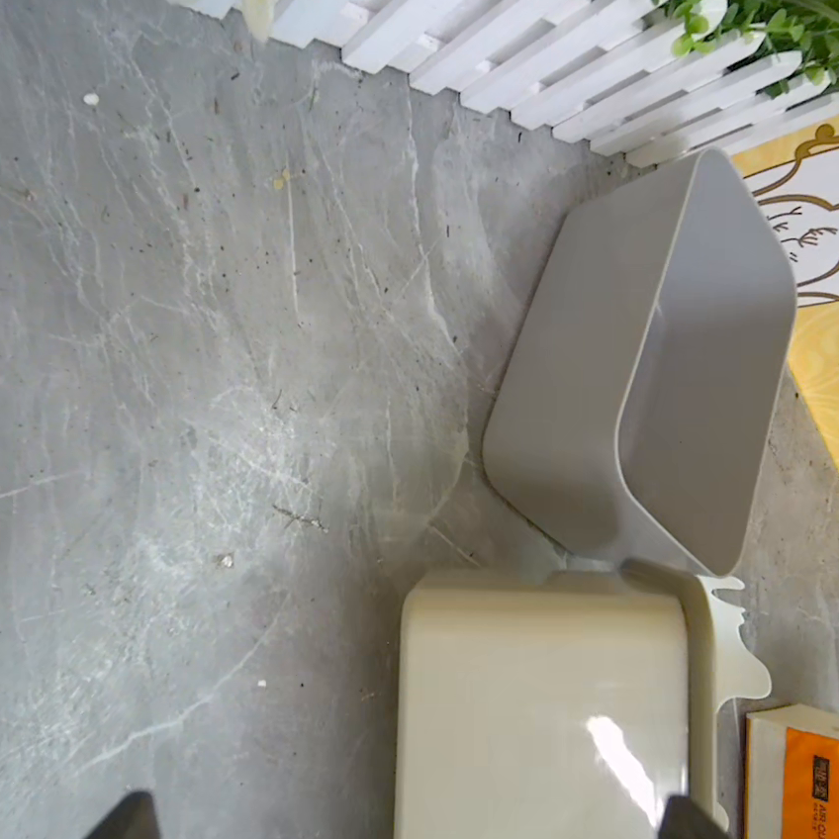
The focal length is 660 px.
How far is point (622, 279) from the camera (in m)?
0.32
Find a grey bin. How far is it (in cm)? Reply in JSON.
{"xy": [653, 459], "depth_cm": 41.0}
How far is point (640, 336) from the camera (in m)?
0.29
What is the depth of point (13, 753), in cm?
21.8
